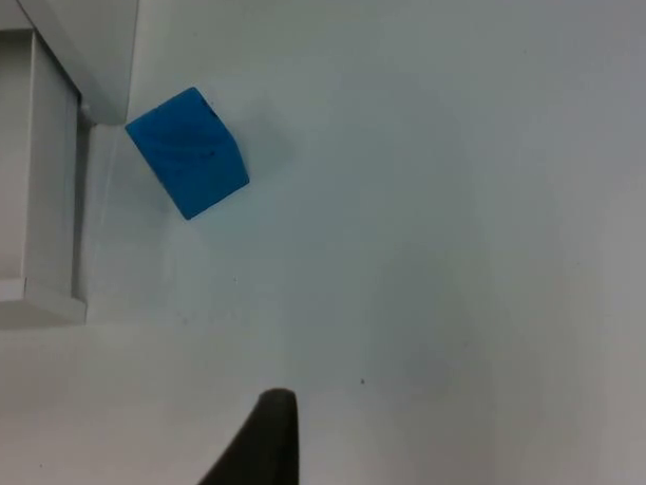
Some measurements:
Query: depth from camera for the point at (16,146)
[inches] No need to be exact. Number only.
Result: 18
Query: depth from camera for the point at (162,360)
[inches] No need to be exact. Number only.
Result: 15
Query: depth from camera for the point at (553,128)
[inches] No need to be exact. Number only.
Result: 17
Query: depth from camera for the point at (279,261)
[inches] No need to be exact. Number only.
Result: 16
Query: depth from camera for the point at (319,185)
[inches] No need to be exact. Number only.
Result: 17
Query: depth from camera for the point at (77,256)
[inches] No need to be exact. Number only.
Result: 16
